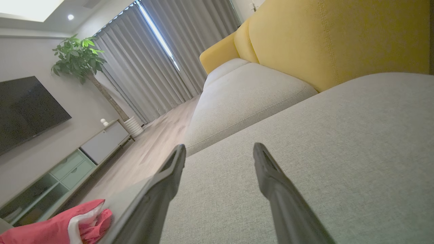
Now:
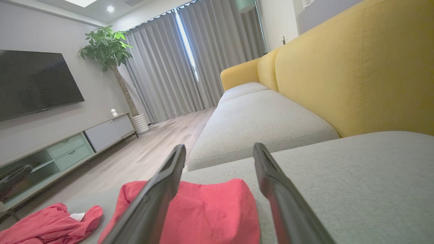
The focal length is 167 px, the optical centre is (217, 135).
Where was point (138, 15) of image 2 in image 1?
[101, 16]
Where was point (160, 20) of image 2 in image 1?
[124, 16]
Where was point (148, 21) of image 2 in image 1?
[113, 20]
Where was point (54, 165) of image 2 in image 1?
[60, 186]
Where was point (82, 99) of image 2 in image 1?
[69, 117]
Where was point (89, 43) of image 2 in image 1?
[59, 58]
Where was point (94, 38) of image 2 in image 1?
[63, 51]
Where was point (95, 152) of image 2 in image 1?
[97, 165]
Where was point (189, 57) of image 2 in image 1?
[163, 48]
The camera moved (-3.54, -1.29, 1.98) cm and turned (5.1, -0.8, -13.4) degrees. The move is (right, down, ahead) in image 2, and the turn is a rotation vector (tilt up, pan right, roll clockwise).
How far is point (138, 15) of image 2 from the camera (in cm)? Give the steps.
Same point in image 1: (101, 16)
Lens distortion: too large to triangulate
Estimated depth ≈ 328.3 cm
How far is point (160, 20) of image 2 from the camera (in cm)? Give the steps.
Same point in image 1: (124, 16)
Lens distortion: small
With the camera's turn undone = (124, 16) rotated by (-5.1, 0.8, 13.4) degrees = (159, 21)
Disparity in x = 159 - 160 = -1 px, too small to triangulate
Estimated depth ≈ 330.9 cm
